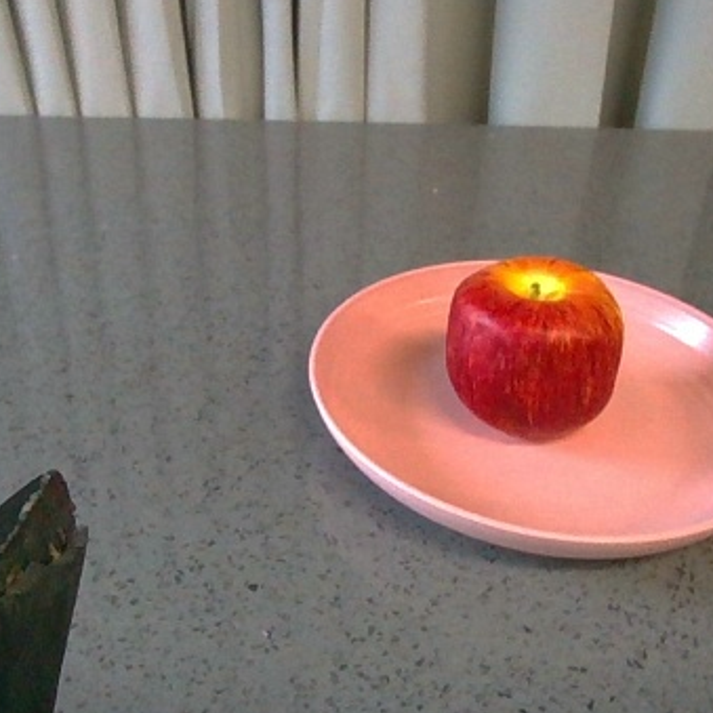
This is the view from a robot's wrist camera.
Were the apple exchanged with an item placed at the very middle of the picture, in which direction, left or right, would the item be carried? right
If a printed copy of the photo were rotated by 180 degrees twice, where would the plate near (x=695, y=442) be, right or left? right
